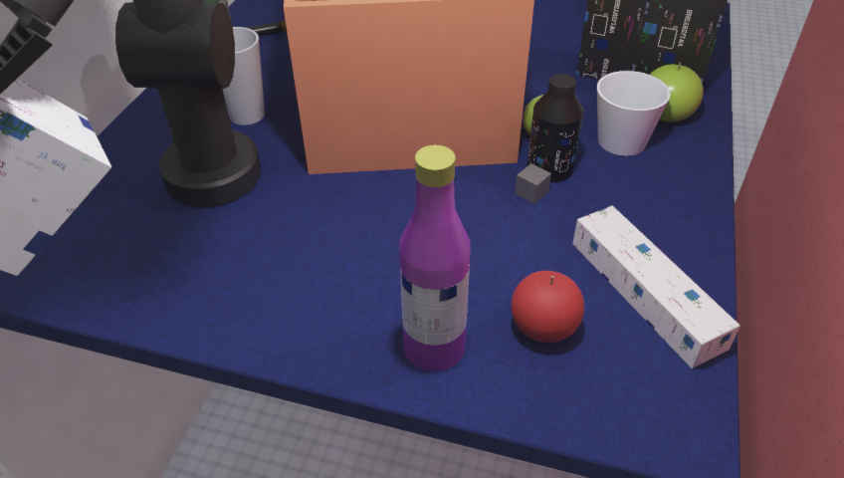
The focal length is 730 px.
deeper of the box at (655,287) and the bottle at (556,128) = The bottle.
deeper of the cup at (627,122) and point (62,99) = Point (62,99).
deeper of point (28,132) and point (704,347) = Point (704,347).
